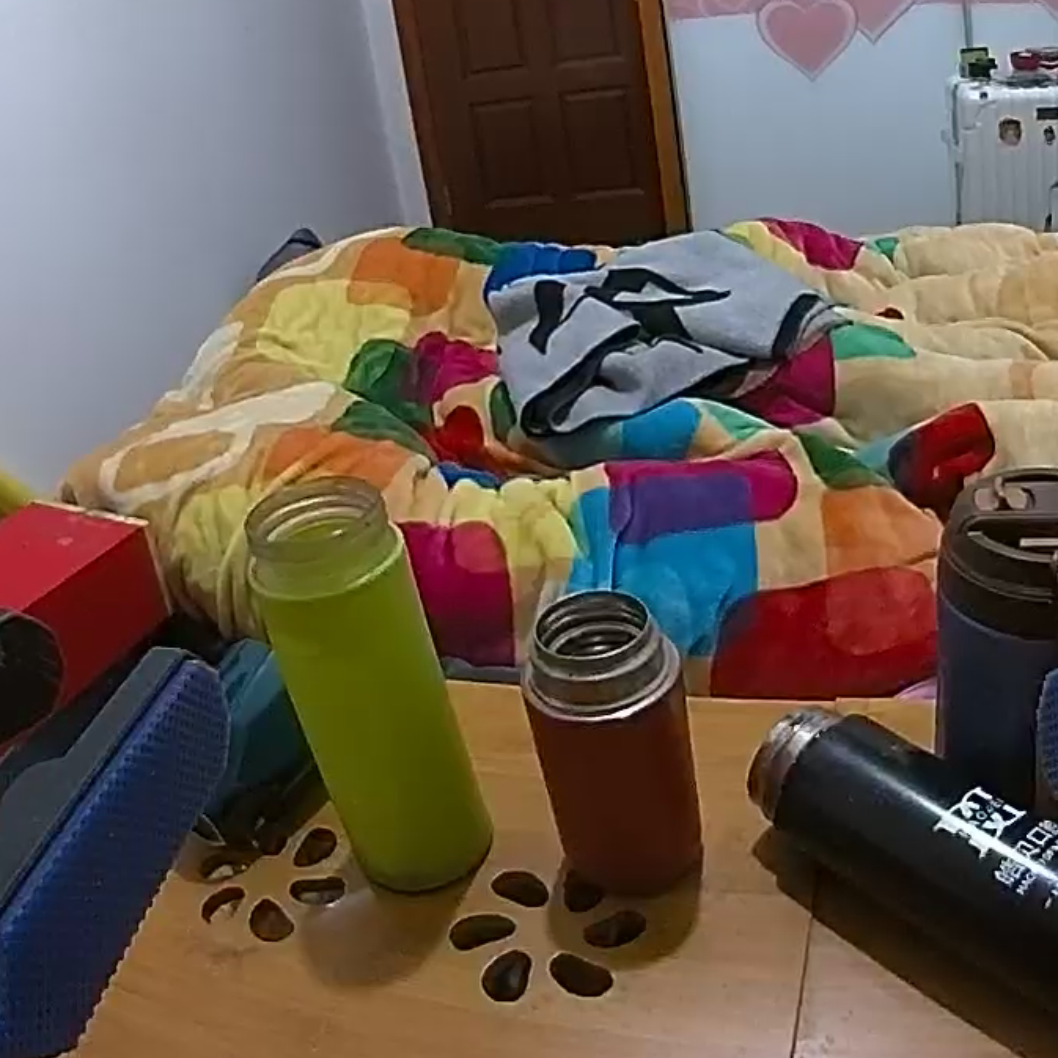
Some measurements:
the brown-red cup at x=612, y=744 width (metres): 0.059
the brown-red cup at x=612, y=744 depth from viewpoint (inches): 13.3
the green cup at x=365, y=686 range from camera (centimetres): 34.6
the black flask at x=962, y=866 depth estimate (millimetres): 304
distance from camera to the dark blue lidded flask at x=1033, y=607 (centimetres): 31.1
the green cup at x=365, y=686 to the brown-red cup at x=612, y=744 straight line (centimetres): 9.5
